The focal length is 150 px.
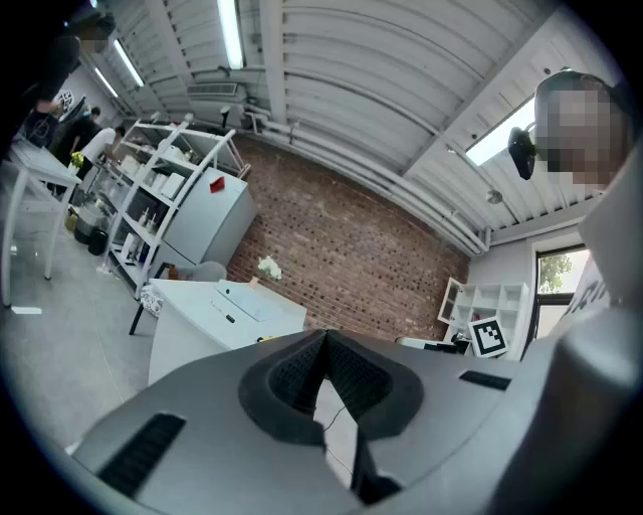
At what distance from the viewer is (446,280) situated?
211.9cm

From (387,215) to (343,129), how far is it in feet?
4.548

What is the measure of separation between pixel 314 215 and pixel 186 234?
1458 millimetres

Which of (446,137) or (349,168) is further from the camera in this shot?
(349,168)

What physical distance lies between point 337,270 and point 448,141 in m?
1.947

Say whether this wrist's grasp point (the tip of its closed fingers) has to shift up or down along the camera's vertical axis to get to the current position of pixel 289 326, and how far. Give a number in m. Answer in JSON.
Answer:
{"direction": "down", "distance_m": 0.360}

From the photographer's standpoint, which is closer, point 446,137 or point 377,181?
point 446,137

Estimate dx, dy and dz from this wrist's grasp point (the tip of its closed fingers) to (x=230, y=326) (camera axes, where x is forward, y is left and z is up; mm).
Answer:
(380, 363, -214)

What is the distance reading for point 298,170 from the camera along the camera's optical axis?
2.027 metres

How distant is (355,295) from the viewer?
1870mm

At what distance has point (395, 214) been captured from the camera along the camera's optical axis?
6.968 feet

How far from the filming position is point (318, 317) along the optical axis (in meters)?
1.772

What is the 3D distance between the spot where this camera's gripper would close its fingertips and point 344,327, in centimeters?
189.5

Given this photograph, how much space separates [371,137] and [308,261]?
1845mm

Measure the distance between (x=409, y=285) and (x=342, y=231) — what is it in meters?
1.228

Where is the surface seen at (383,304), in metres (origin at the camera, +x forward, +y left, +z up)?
(1.901, -0.776, -0.649)

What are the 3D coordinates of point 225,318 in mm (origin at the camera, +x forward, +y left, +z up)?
(522, 398, -252)

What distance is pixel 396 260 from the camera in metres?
2.019

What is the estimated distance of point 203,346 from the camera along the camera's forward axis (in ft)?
1.189

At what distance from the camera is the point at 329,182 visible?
2.055m

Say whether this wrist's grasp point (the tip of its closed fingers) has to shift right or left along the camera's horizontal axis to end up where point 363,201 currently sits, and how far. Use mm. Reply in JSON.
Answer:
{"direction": "right", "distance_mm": 540}

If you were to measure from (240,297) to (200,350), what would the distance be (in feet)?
1.192

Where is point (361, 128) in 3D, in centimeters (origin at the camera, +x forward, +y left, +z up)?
(161.9, -47.3, 166.3)

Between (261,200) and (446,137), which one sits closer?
(446,137)

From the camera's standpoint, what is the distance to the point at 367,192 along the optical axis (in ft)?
6.935
